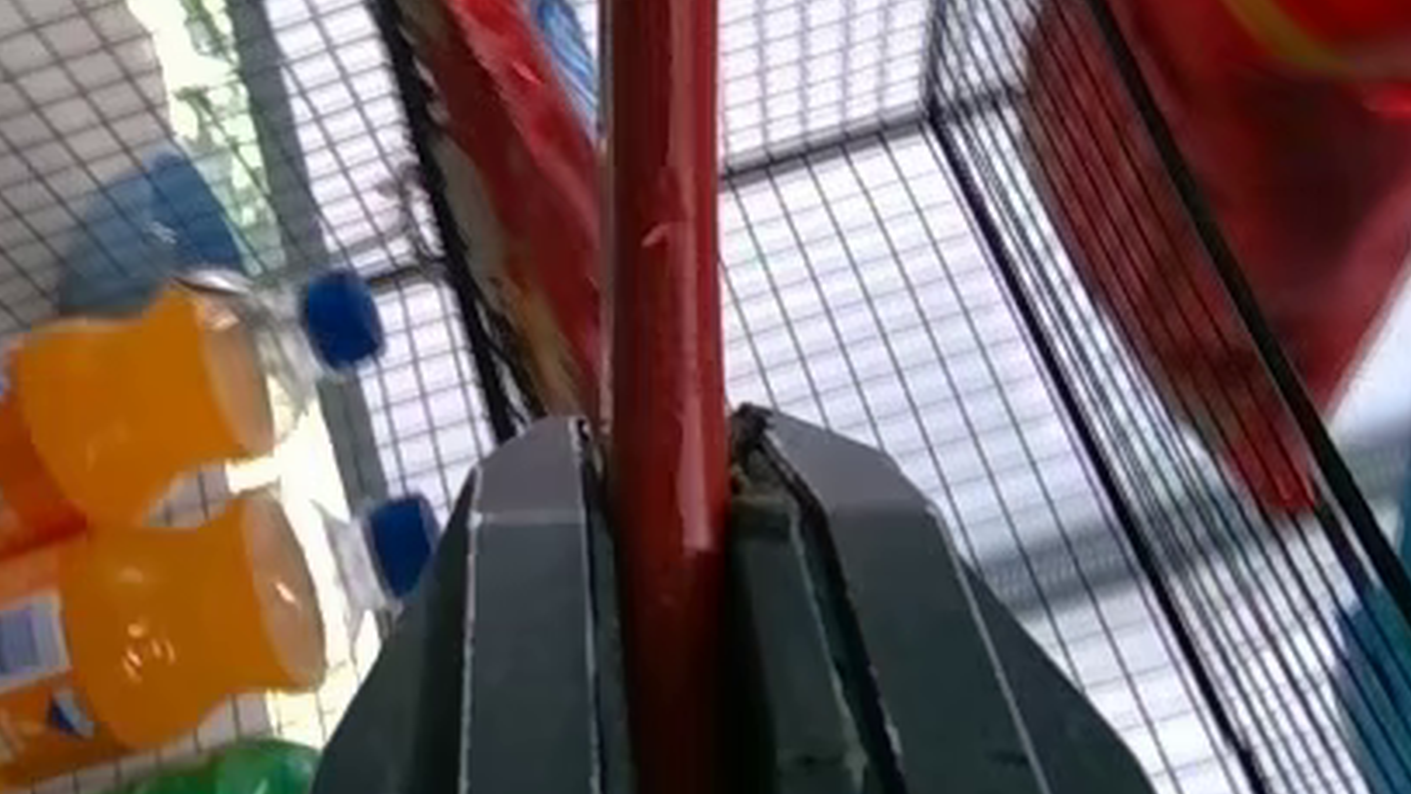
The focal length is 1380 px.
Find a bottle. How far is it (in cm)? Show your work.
Position in the image: (88, 646)
Opposite edges: (118, 531), (178, 738)
Size in pixels = √((178 - 118)² + (738 - 531)²) = 216 px
Real size ≈ 5.6 cm
Depth = focal length · real size / size in pixels = 1380 · 5.6 / 216 = 35.8 cm
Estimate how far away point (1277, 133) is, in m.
0.29
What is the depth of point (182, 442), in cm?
37.2
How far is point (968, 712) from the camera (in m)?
0.07
